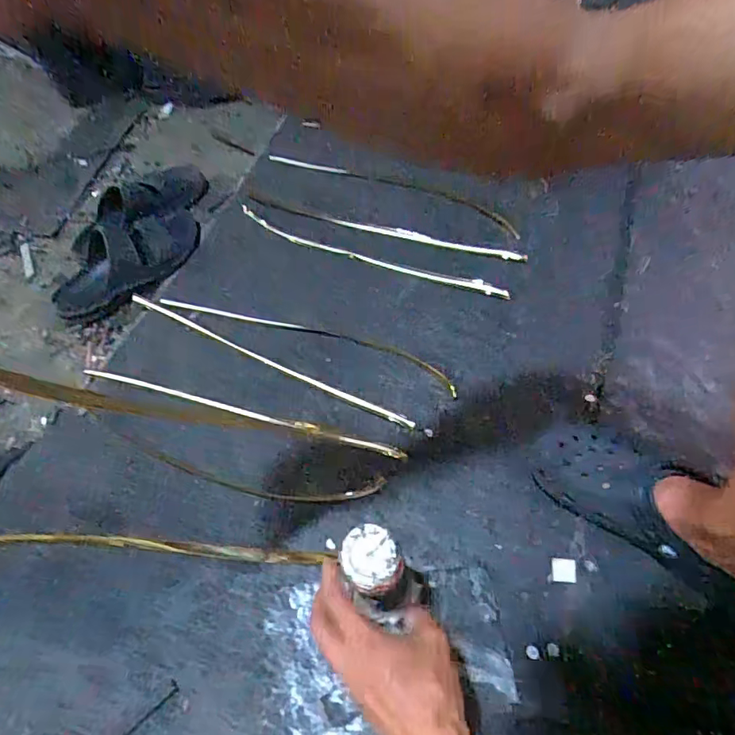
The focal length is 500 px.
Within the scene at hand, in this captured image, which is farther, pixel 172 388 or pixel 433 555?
pixel 172 388

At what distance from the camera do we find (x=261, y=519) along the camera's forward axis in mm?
590

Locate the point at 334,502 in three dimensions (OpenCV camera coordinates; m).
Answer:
(-0.039, 0.161, 0.594)

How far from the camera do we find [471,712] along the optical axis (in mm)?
465

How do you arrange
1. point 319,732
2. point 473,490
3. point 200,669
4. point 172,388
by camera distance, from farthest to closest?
point 172,388 → point 473,490 → point 200,669 → point 319,732

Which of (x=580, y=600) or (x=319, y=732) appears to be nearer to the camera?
(x=319, y=732)

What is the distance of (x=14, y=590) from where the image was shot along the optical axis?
556 mm

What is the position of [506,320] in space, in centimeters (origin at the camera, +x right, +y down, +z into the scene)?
(20.2, -6.9, 72.9)

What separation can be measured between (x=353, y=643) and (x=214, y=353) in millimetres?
458

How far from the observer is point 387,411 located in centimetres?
64.8

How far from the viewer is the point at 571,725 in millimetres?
452

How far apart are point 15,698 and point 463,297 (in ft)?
2.311

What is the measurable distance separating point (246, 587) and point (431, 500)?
0.756 ft

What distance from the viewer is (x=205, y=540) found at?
584 mm

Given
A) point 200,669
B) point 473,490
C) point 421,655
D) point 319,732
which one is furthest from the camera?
point 473,490

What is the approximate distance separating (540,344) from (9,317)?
2.793 feet

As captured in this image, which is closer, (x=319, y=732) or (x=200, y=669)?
(x=319, y=732)

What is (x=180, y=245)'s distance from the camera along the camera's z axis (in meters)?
0.794

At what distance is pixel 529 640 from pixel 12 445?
70.1cm

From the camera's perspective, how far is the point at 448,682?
13.90 inches

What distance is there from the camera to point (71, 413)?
0.693m

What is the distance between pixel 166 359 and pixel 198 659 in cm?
39.8

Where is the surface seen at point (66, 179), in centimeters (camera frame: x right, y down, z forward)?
(-57.1, -35.6, 94.7)
